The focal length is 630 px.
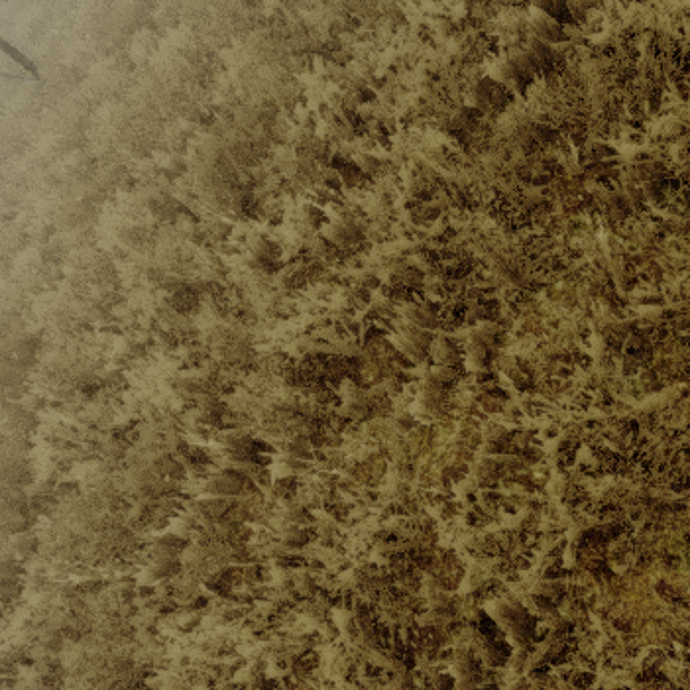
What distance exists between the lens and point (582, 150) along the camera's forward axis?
3467 millimetres

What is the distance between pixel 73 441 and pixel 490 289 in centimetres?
327

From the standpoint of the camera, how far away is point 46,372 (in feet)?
17.9

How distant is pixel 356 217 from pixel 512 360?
150 cm

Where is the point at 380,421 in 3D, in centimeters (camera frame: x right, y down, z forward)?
(18, 38, 337)

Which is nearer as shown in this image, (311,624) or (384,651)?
(311,624)

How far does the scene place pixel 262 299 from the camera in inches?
158

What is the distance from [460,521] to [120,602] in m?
2.29

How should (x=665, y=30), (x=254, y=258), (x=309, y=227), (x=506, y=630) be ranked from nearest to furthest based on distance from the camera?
1. (x=506, y=630)
2. (x=665, y=30)
3. (x=309, y=227)
4. (x=254, y=258)

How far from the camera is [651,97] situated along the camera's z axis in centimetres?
332

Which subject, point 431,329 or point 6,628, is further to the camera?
point 6,628

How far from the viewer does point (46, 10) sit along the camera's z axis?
1101cm

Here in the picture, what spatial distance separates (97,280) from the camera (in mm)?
5547

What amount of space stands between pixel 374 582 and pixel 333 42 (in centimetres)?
422

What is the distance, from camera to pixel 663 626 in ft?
8.39

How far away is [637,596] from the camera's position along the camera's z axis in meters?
2.64

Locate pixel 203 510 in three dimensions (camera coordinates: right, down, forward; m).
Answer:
(-0.87, 0.98, 4.00)

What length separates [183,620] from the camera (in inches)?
140

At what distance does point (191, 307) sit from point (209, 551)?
2065 mm

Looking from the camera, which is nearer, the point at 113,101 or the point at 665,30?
the point at 665,30

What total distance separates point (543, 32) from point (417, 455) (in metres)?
2.65

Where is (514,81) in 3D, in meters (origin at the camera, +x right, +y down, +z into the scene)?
(1.02, -1.61, 3.65)

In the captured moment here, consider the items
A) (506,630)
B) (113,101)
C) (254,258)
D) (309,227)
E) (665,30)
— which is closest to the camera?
(506,630)
